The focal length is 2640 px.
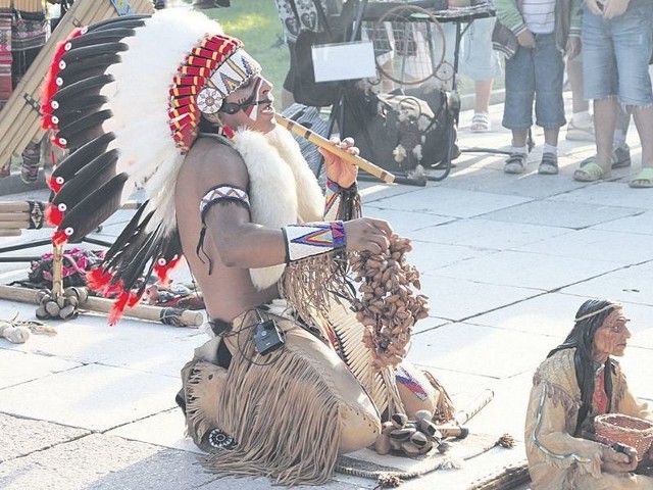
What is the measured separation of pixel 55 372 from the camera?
10.6m

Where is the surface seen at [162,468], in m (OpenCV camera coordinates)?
(-0.53, 0.72, 8.50)

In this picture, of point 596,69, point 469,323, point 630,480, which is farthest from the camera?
point 596,69

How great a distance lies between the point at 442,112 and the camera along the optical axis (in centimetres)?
1873

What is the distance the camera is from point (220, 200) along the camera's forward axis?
830 centimetres

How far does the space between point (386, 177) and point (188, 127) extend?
854 mm

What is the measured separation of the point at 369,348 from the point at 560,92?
1061 cm

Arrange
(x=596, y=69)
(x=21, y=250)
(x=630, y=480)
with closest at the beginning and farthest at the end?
(x=630, y=480) → (x=21, y=250) → (x=596, y=69)

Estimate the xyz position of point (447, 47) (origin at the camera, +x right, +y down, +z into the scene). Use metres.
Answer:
(0.98, -1.60, 21.45)

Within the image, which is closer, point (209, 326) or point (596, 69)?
point (209, 326)

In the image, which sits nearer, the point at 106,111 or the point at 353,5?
the point at 106,111

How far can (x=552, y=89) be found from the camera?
1875 centimetres

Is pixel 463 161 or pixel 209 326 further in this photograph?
pixel 463 161

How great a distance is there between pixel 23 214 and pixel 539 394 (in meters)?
5.24

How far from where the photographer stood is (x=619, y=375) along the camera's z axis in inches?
316

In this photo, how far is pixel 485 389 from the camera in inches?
385

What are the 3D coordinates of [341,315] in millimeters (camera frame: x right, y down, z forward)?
(51, 243, 9062)

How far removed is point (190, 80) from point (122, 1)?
13.6 ft

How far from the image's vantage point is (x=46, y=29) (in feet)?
48.0

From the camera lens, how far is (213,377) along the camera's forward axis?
870cm

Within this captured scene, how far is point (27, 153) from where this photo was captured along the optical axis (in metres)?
15.5

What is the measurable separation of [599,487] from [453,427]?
1.41m

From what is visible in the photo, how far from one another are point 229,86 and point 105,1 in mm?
4252
